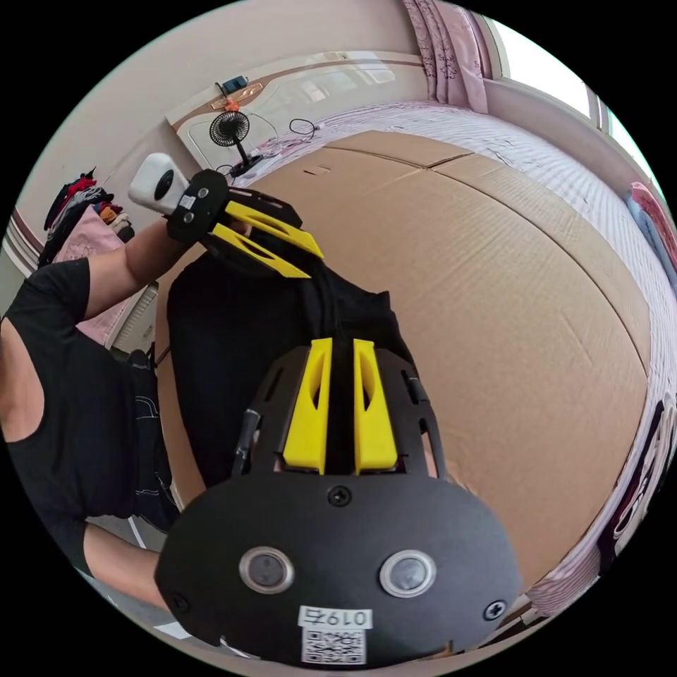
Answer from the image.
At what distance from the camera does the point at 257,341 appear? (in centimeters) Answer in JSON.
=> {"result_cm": 29.5}
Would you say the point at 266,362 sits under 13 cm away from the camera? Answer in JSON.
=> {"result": false}
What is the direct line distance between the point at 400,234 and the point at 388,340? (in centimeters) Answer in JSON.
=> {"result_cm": 22.8}
